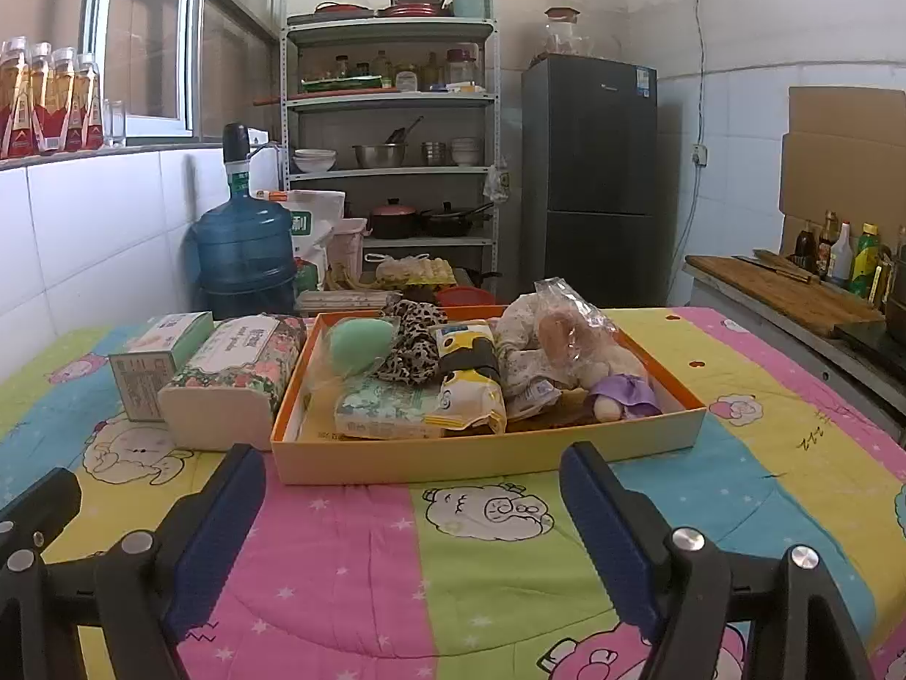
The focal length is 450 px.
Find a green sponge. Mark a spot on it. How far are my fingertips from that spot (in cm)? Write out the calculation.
Where the fingertips would meet: pixel (419, 450), depth ≈ 12.9 cm
Green sponge: pixel (356, 347), depth ≈ 34.3 cm
Ahead = object depth - fingertip depth = 34.3 - 12.9 = 21.4 cm
Right of the fingertips ≈ -4.6 cm
Down from the fingertips ≈ -2.0 cm
Total distance = √(ahead² + right² + down²) = √(21.4² + (-4.6)² + (-2.0)²) = 22.0 cm
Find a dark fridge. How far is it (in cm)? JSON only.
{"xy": [590, 188], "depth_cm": 186.0}
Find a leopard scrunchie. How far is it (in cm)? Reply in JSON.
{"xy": [414, 353], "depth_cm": 35.4}
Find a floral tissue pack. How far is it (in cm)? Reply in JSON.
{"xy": [234, 390], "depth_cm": 28.0}
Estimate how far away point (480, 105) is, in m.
2.108
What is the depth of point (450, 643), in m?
0.166
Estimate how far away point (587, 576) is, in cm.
19.4
